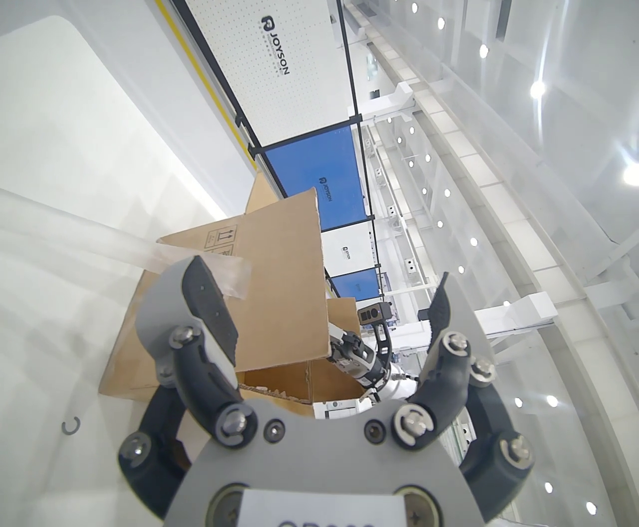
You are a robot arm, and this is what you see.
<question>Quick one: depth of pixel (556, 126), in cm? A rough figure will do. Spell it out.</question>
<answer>three hundred sixty-six centimetres</answer>
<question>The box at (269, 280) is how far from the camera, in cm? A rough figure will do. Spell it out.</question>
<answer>twenty-five centimetres</answer>
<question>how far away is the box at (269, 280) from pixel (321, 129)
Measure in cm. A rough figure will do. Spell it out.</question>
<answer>two hundred forty-six centimetres</answer>
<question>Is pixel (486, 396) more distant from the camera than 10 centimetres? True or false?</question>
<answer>false</answer>
